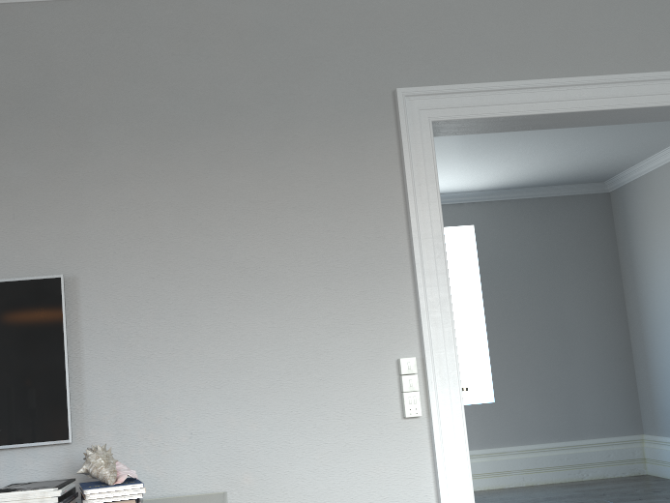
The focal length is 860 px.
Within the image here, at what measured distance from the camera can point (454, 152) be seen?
6.65 metres

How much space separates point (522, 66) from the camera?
347cm

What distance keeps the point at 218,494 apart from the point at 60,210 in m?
1.20

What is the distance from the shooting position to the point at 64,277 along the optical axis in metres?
3.12

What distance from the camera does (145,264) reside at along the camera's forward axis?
10.4ft

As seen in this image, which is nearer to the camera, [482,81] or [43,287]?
[43,287]

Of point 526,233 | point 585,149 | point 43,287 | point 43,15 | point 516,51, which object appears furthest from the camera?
point 526,233

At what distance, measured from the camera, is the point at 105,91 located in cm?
325

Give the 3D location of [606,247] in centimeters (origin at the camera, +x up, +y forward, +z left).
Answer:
(4, 836, -258)

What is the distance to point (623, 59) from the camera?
3530mm

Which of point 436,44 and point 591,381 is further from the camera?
point 591,381

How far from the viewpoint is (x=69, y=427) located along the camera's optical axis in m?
3.00

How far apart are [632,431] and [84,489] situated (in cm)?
663

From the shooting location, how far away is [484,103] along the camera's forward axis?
341cm

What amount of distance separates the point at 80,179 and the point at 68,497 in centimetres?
118

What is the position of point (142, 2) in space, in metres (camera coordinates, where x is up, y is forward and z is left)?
(0.97, 3.32, 0.75)

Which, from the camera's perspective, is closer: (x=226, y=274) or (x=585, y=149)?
(x=226, y=274)

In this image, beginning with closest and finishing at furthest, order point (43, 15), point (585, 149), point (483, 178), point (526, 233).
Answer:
1. point (43, 15)
2. point (585, 149)
3. point (483, 178)
4. point (526, 233)

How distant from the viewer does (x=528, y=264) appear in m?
8.24

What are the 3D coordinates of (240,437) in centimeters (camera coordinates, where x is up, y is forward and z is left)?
(-68, 311, 35)

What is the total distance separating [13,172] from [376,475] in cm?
176

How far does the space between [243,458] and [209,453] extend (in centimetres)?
13

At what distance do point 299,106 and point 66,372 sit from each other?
133cm
